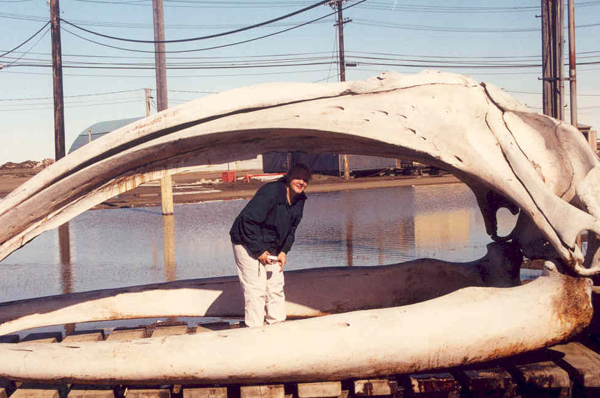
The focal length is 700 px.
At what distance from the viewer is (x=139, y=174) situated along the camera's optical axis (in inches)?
193

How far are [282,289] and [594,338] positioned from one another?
2.21m

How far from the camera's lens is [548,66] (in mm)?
8987

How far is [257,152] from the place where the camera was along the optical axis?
5158 millimetres

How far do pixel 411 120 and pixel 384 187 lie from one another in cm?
2243

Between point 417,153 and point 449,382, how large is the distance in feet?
4.66

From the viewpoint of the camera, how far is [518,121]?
4885 mm

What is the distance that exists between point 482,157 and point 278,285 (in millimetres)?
1704

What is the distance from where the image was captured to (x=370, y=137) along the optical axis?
434cm

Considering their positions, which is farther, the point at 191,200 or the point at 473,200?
the point at 191,200

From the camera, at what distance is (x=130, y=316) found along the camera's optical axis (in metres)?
5.56

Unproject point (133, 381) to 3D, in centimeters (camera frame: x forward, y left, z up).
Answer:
(400, 95, -104)

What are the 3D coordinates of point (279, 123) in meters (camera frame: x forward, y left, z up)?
(4.35, 0.13, 0.47)

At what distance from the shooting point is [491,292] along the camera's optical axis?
4259 millimetres

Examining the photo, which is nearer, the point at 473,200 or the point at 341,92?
the point at 341,92

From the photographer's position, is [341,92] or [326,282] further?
[326,282]

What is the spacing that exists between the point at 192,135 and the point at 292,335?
137 cm

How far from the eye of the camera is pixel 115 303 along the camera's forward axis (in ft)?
18.3

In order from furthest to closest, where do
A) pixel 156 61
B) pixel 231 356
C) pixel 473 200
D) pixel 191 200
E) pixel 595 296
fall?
1. pixel 191 200
2. pixel 473 200
3. pixel 156 61
4. pixel 595 296
5. pixel 231 356

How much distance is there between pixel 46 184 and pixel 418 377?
2593 mm

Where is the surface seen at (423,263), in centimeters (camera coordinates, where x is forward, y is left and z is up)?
(567, -99, -52)

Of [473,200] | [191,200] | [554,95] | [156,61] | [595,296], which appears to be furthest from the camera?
[191,200]

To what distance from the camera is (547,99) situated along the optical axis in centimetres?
891
